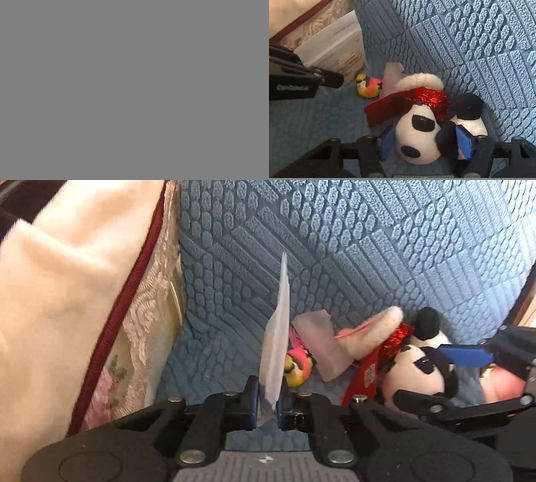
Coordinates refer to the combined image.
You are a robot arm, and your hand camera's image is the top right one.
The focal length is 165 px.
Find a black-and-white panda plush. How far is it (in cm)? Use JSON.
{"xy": [420, 131], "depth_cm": 14.5}
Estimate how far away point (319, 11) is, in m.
0.184
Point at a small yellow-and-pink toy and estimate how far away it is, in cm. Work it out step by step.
Position in the image: (368, 86)
Opposite edges: (363, 97), (370, 77)
Size in the image = sqrt((370 - 363)^2 + (97 - 77)^2) = 21 px
True size: about 3.0 cm
Depth = focal length * true size / size in the image = 165 * 3.0 / 21 = 23.6 cm
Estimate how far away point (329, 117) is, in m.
0.191
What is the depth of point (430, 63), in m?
0.204
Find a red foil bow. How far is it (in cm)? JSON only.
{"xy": [428, 98], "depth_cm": 18.0}
